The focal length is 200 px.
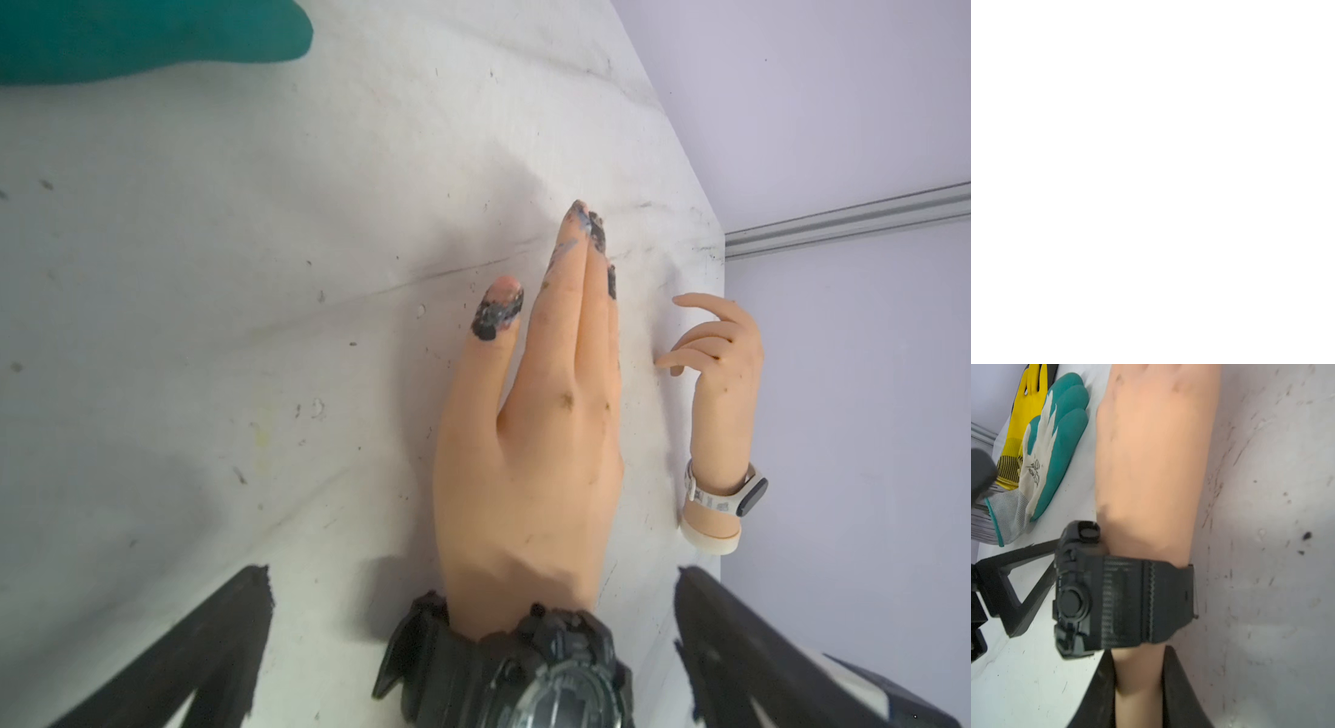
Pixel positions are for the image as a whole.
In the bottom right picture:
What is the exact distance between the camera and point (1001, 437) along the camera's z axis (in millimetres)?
511

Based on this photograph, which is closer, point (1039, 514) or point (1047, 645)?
point (1047, 645)

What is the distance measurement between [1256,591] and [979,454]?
0.431ft

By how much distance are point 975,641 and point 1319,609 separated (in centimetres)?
20.1

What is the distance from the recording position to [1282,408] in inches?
4.00

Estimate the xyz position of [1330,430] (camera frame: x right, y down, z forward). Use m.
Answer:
(0.073, -0.045, 0.090)

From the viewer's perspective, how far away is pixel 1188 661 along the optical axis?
0.380ft

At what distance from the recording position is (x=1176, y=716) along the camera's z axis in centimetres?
6.0

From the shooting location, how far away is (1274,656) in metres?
0.093

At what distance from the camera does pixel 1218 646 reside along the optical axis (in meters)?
0.107

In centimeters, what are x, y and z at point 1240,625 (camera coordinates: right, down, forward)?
(4.1, 3.6, 10.2)

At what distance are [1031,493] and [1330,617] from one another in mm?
311

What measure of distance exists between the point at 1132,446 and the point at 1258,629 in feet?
0.304

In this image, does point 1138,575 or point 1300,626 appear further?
point 1300,626

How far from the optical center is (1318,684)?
0.275ft

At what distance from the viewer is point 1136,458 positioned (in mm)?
78

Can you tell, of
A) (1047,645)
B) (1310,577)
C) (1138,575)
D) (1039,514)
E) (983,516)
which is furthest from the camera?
(983,516)
